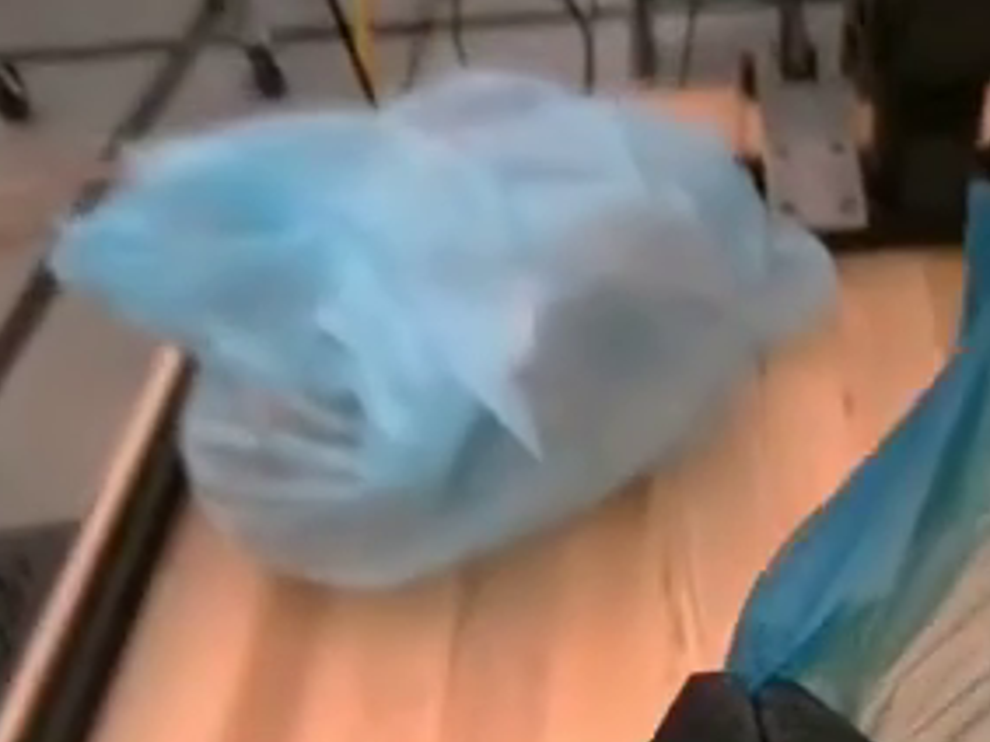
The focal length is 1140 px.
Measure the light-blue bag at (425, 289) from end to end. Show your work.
Physical size ≈ 24.5 cm
Edge pixels: (183, 444), (682, 127)
Size in the image = √((682 - 183)² + (444 - 127)²) = 591 px
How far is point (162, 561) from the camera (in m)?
0.515
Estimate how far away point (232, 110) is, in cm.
241.0
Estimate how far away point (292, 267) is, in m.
0.441
